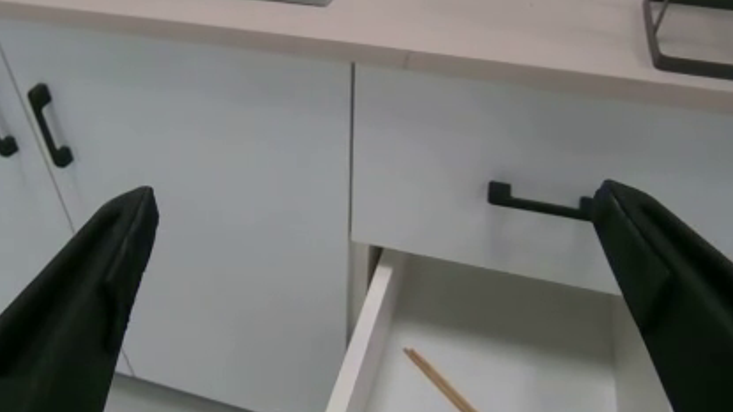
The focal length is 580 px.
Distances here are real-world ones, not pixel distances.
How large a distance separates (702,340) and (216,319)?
2.421ft

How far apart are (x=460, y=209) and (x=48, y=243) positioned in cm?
55.7

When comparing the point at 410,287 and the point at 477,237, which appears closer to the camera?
the point at 477,237

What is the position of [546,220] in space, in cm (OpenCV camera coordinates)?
(17.1, 1.5, 56.2)

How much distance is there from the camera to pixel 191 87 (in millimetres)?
562

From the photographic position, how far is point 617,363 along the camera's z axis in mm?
725

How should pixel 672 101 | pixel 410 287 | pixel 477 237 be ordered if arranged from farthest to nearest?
pixel 410 287, pixel 477 237, pixel 672 101

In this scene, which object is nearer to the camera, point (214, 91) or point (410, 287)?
point (214, 91)

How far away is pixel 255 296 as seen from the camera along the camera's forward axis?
2.382 feet

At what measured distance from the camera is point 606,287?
59.1 cm

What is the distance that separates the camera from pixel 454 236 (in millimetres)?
599

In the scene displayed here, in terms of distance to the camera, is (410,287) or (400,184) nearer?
(400,184)

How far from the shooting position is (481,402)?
68.2cm

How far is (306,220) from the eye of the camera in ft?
2.069

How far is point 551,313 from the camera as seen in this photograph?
0.778 meters

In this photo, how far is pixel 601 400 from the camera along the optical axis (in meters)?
0.696

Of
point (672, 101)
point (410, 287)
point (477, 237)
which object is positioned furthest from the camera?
point (410, 287)

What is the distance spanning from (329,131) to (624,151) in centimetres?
26.0

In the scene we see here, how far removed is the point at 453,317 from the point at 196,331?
357 millimetres

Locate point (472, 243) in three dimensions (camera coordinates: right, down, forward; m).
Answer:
(0.108, 0.039, 0.599)

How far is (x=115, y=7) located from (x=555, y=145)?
415 mm

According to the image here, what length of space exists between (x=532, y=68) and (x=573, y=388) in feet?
1.391

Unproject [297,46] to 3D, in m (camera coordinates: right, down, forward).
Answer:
(-0.059, -0.133, 0.497)
